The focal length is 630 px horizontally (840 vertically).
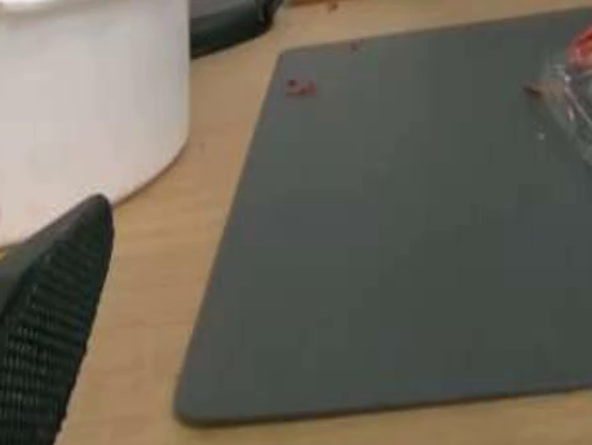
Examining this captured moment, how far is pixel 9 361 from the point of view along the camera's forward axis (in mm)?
89

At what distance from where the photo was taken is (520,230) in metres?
0.26

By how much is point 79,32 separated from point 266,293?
0.13 meters

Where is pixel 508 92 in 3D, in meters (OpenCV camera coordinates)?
(0.132, -0.060, 0.383)

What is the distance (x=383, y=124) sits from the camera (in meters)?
0.37

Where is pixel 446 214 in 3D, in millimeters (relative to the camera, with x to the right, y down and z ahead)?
(66, -3, 275)

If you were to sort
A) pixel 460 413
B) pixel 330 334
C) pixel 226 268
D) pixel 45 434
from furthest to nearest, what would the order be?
pixel 226 268, pixel 330 334, pixel 460 413, pixel 45 434

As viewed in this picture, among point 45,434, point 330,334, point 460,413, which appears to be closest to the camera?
point 45,434

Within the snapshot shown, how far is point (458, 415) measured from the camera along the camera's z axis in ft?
0.61

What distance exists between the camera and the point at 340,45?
1.782 feet

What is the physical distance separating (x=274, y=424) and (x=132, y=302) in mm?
96

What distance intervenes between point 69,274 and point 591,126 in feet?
0.91

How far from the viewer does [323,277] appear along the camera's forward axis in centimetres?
25.2

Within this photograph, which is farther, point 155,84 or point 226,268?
point 155,84

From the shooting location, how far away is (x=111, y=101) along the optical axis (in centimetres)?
32.0

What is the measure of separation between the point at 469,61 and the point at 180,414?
1.042 feet

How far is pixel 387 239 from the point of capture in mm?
268

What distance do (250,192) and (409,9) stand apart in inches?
14.26

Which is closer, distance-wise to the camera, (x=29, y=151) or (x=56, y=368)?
(x=56, y=368)

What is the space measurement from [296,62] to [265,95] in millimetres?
71

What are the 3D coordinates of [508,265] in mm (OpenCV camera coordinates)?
(80, 12, 237)

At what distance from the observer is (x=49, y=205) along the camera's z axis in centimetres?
32.0

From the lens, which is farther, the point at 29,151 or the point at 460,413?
the point at 29,151
